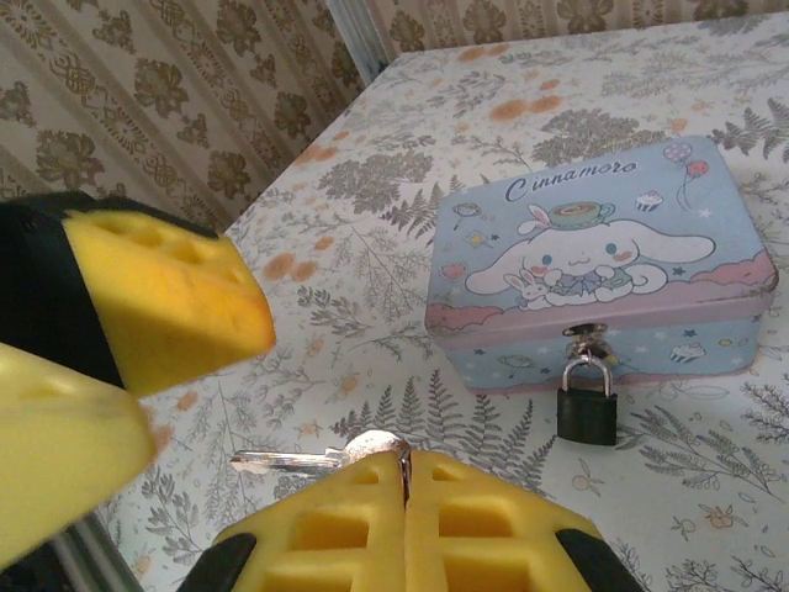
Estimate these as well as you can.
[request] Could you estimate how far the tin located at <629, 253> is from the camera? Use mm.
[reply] Maybe 258 mm.
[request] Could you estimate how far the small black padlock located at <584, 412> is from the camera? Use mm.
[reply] Maybe 265 mm.
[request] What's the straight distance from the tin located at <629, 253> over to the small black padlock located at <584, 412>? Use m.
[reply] About 0.09 m apart.
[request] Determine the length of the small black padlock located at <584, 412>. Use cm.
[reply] That's around 5 cm.
